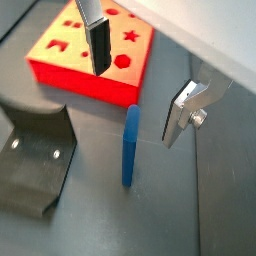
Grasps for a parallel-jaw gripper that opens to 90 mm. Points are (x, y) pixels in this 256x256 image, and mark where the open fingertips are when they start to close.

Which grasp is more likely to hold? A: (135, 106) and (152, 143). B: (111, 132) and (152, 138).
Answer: B

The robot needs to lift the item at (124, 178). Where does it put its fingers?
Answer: [[116, 138], [145, 145]]

